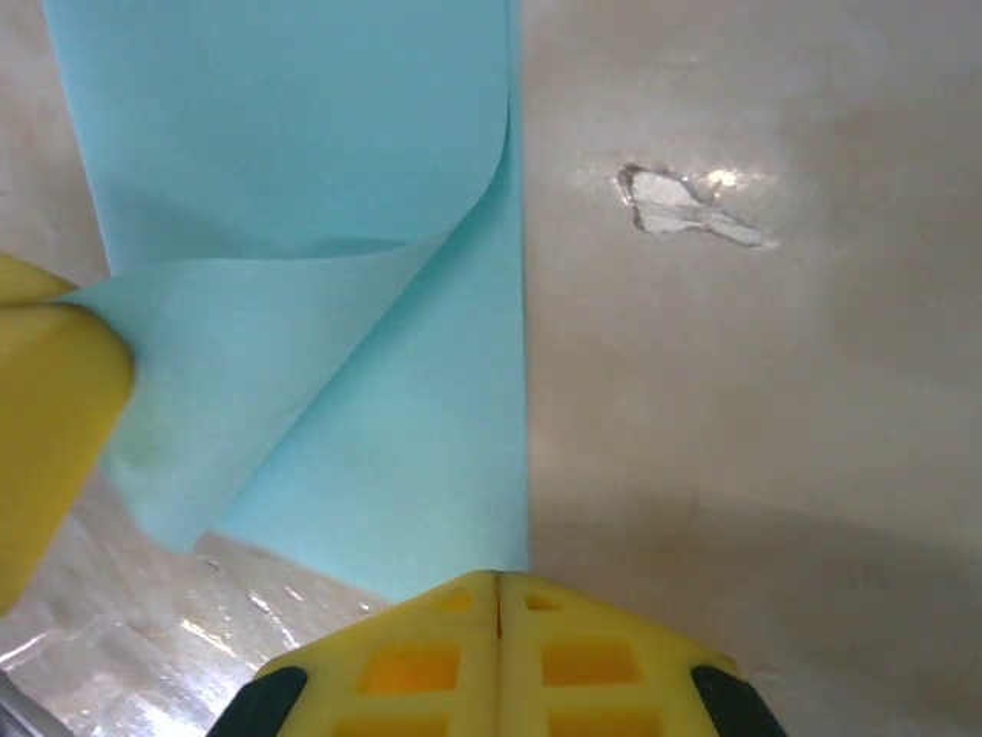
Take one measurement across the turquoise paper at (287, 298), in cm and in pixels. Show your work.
Physical size ~ 5.7 cm
Edge pixels: (76, 302), (521, 294)
Size in the image = sqrt((521 - 76)**2 + (302 - 294)**2) = 445 px
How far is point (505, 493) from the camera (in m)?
0.092
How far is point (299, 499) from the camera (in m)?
0.119
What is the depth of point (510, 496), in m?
0.092
